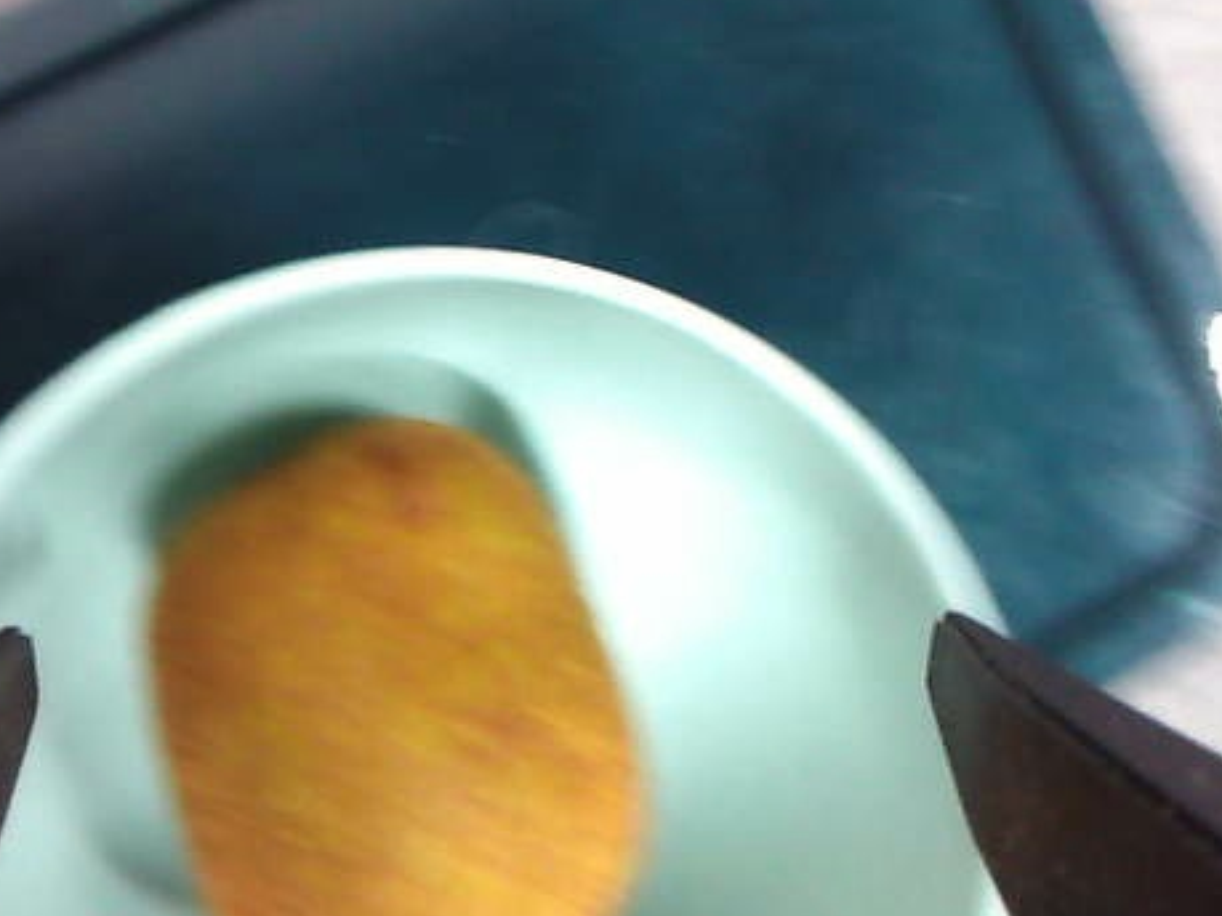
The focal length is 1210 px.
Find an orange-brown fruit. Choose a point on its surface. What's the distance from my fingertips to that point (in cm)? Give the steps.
Where the fingertips would meet: pixel (498, 654), depth ~ 12.3 cm
Orange-brown fruit: pixel (390, 709), depth ~ 13.3 cm
Forward = object depth - fingertip depth = 13.3 - 12.3 = 1.0 cm
Right of the fingertips ~ -1.2 cm
Down from the fingertips ~ 0.8 cm
Straight-line distance = sqrt(forward**2 + right**2 + down**2) = sqrt(1.0**2 + (-1.2)**2 + 0.8**2) = 1.8 cm
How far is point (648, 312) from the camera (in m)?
0.133
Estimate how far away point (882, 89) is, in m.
0.188
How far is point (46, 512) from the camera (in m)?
0.137
